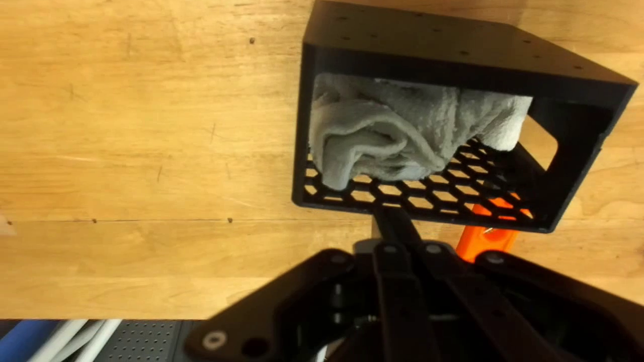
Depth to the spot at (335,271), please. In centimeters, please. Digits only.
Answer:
11.4
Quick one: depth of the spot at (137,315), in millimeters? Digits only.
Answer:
440
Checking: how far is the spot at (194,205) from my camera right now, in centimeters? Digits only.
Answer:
35.0
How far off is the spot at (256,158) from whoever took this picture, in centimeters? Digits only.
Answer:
32.1
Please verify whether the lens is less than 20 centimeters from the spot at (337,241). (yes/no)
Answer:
no
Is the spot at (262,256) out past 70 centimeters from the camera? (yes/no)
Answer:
no
